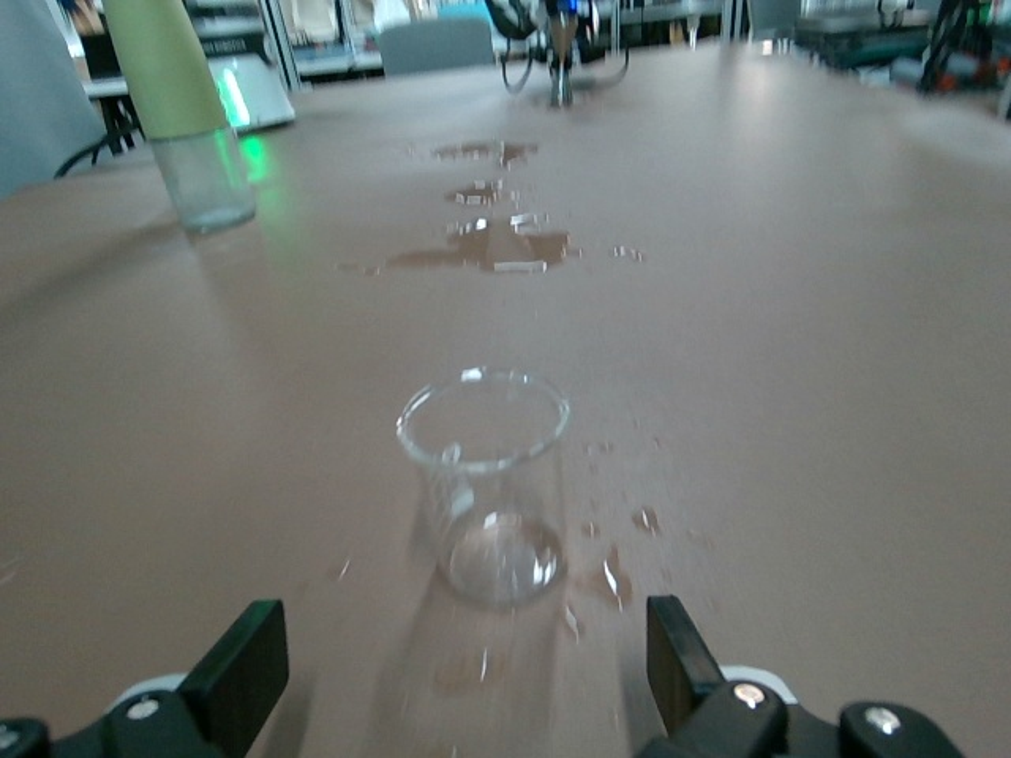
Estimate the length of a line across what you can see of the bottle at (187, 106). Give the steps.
Physical size: about 7.0 cm
Endpoints: (140, 124), (217, 95)
Size in the image = sqrt((217 - 140)^2 + (124 - 95)^2) = 82 px
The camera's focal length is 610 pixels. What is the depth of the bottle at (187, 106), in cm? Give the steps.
Distance = focal length * physical size / size in the image = 610 * 7.0 / 82 = 52.1 cm
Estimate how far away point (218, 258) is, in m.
0.510
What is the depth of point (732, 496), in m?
0.225
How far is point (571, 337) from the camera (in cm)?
33.8
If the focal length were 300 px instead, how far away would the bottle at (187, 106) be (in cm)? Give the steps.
Distance = focal length * physical size / size in the image = 300 * 7.0 / 82 = 25.6 cm
